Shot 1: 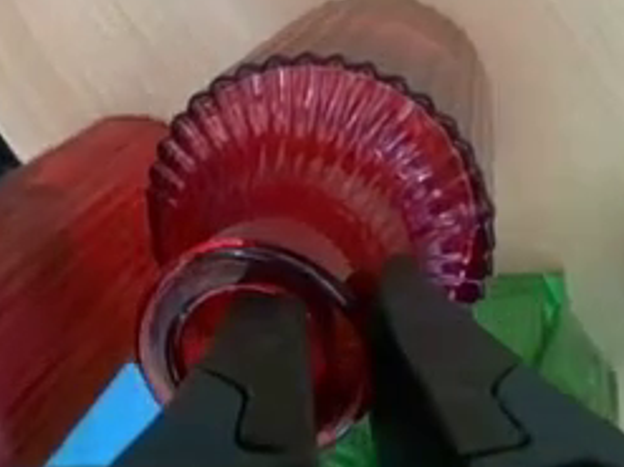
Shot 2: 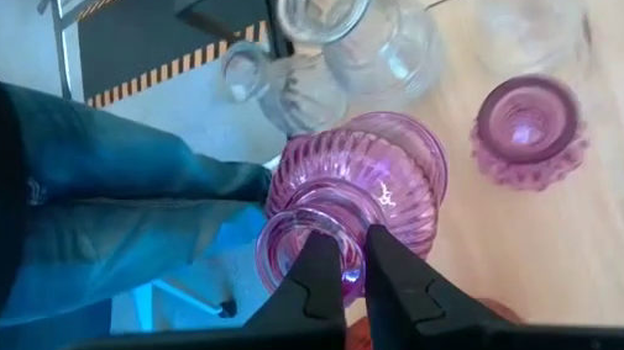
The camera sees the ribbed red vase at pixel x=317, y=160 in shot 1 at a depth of 0.12 m.
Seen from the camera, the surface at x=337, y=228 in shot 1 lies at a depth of 0.11 m.
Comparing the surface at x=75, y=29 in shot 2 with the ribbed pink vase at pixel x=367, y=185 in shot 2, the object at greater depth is the surface at x=75, y=29 in shot 2.
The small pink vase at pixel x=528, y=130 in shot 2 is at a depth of 0.17 m.
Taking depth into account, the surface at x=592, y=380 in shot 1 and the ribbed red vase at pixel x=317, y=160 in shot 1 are 0.12 m apart.
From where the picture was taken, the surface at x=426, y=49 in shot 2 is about 0.24 m away.
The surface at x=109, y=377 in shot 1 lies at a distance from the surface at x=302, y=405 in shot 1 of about 0.11 m.
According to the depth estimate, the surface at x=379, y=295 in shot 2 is 0.07 m from the camera.
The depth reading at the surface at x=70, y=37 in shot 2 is 2.16 m.
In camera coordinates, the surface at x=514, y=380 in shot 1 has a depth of 0.08 m.
